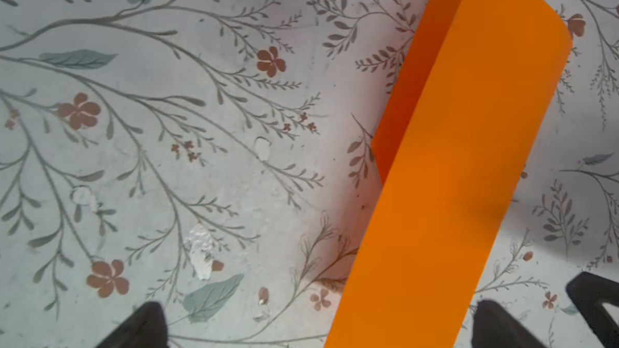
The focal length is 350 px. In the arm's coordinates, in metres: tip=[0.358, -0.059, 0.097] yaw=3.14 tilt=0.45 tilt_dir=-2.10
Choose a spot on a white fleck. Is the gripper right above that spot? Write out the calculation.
White fleck: pixel (199, 241)
Where the gripper would land: (276, 211)
Gap right in the picture ≈ -0.040 m
Gap up in the picture ≈ -0.011 m
Picture right, in the arm's axes = (cos(yaw), sin(yaw)) = (cos(3.14), sin(3.14)) = (-1.000, 0.002)
Picture up, in the arm's axes = (-sin(yaw), cos(yaw)) = (-0.002, -1.000)
Move = gap right × picture right + gap up × picture up = -0.040 × (-1.000, 0.002) + (-0.011) × (-0.002, -1.000) = (0.040, 0.011) m
Goal = tip + move = (0.358, -0.059) + (0.040, 0.011) = (0.398, -0.048) m
Distance to move = √(0.040² + 0.011²) = 0.041 m
Lined up (within 0.02 m)? 0.041 ≥ 0.02, so no
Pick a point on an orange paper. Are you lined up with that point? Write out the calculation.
Orange paper: pixel (484, 99)
Where the gripper would land: (276, 211)
Gap right in the picture ≈ 0.102 m
Gap up in the picture ≈ 0.055 m
Picture right, in the arm's axes = (cos(yaw), sin(yaw)) = (cos(3.14), sin(3.14)) = (-1.000, 0.002)
Picture up, in the arm's axes = (-sin(yaw), cos(yaw)) = (-0.002, -1.000)
Move = gap right × picture right + gap up × picture up = 0.102 × (-1.000, 0.002) + 0.055 × (-0.002, -1.000) = (-0.102, -0.055) m
Goal = tip + move = (0.358, -0.059) + (-0.102, -0.055) = (0.256, -0.114) m
Distance to move = √((-0.102)² + (-0.055)²) = 0.116 m
Lined up (within 0.02 m)? 0.116 ≥ 0.02, so no
